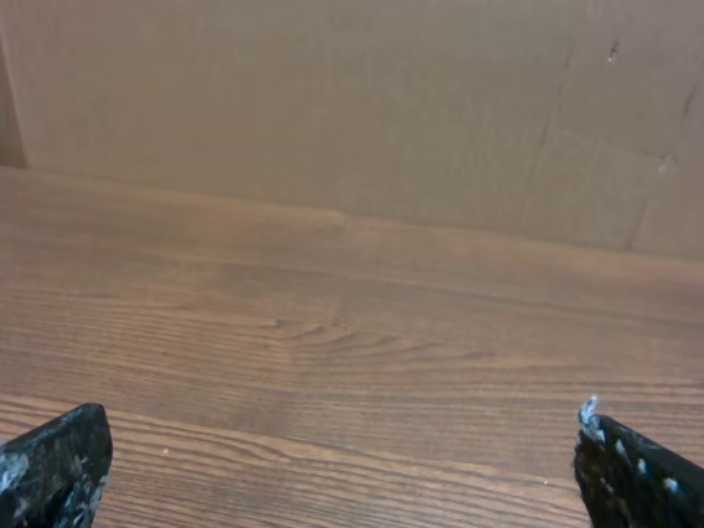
What's nearer the camera in this picture, the surface at (244, 440) or the brown cardboard wall seen at (365, 101)?
a. the brown cardboard wall seen at (365, 101)
b. the surface at (244, 440)
b
Can you measure the brown cardboard wall seen at (365, 101) to the surface at (244, 440)?
a. 41.1 cm
b. 6.5 cm
c. 22.2 cm
d. 12.0 cm
a
What's the length of the vector from the surface at (138, 420) to the surface at (533, 385)?
a. 28.1 cm
b. 43.6 cm
c. 18.1 cm
a
I'm checking: the surface at (219, 379) further than 46 cm from the camera?
a. Yes
b. No
b
Find the real distance, not the image one, between the surface at (9, 302) and the surface at (659, 404).
a. 74.4 cm
b. 52.4 cm
b
camera to the surface at (533, 385) distance pls
a. 36.2 cm
b. 10.3 cm
c. 5.5 cm
d. 19.3 cm
a
how far apart the surface at (219, 379) and the surface at (408, 392)
a. 13.6 cm
b. 49.2 cm
c. 93.7 cm
d. 25.9 cm
a
